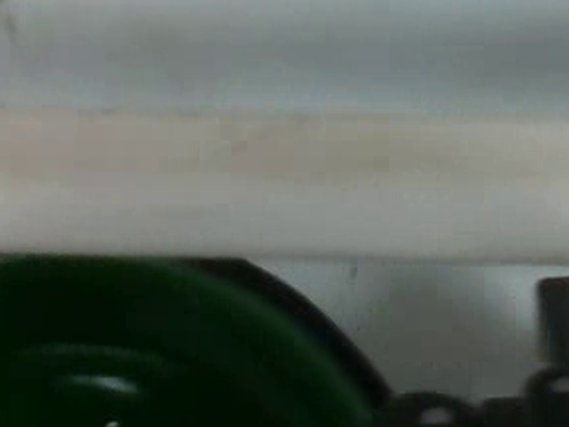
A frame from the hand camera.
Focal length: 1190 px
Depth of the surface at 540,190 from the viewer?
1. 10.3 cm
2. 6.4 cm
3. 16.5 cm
3
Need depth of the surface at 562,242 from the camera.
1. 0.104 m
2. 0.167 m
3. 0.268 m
2
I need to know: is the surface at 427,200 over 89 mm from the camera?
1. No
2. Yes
2
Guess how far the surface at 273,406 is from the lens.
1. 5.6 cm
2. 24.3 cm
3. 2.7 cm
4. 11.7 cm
2
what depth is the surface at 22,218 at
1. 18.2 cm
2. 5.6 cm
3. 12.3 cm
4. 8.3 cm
1
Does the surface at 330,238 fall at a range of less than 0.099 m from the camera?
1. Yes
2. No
2
